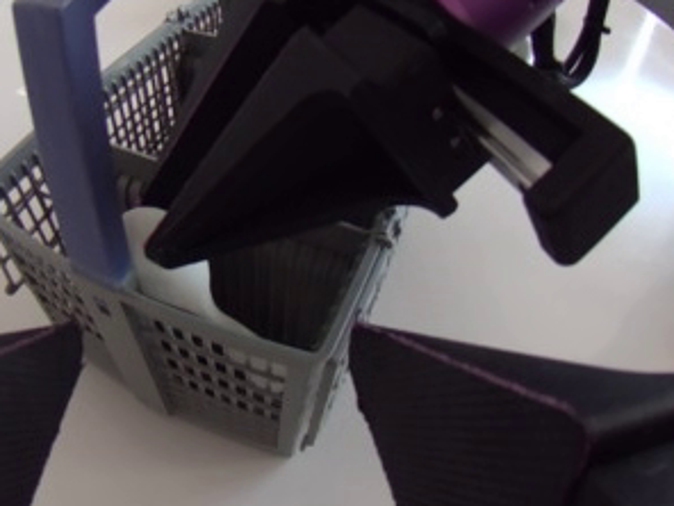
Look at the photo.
camera depth of pixel <80, 479> (millimeters):
211
camera depth of pixel <99, 142> (millimeters):
109
camera depth of pixel <39, 71> (millimeters):
90
camera depth of pixel <33, 58> (millimeters):
88
camera depth of pixel <114, 472> (millimeters):
217
camera depth of pixel <30, 486> (millimeters):
67
